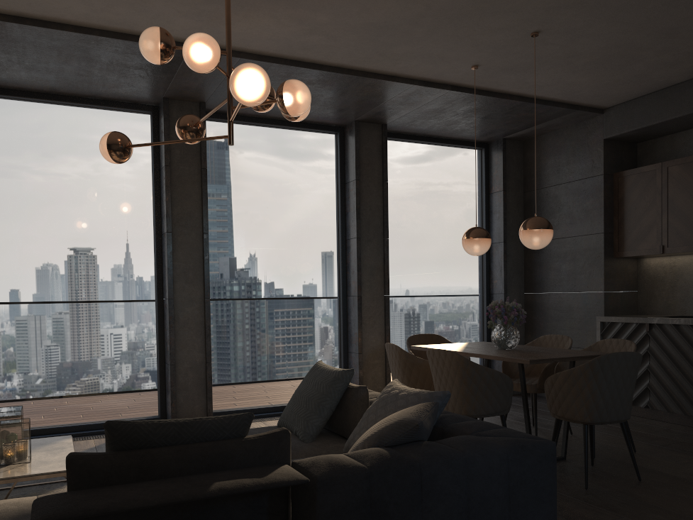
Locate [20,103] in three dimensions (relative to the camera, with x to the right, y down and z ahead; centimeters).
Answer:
(-280, -133, 555)

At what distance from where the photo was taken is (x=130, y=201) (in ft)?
19.3

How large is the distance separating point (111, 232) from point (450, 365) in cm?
344

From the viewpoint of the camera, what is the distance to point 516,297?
742 cm

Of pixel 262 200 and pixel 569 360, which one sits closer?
pixel 569 360

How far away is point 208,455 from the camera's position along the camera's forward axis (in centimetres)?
216

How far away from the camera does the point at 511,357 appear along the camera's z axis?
4.18 meters

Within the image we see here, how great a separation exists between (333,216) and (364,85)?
1615mm

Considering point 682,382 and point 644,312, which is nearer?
point 682,382

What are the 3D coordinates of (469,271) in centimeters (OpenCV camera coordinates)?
(147, 14, 748)

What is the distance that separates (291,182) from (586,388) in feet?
12.5

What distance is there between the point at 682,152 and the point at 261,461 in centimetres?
564

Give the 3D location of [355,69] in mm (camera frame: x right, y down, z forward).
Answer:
(76, -1553, 5292)

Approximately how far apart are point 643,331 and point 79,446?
5.14 metres

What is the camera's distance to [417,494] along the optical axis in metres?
2.26

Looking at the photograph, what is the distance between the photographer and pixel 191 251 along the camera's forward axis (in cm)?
582

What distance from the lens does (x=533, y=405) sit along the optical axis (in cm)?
546

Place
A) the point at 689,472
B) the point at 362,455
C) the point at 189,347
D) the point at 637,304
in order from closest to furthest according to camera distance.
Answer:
the point at 362,455, the point at 689,472, the point at 189,347, the point at 637,304

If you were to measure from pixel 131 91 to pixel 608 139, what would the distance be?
463 cm

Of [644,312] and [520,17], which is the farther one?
[644,312]

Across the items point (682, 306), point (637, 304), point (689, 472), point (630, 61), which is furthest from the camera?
point (637, 304)

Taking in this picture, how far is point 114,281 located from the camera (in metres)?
5.76

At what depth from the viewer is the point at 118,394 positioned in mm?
5702
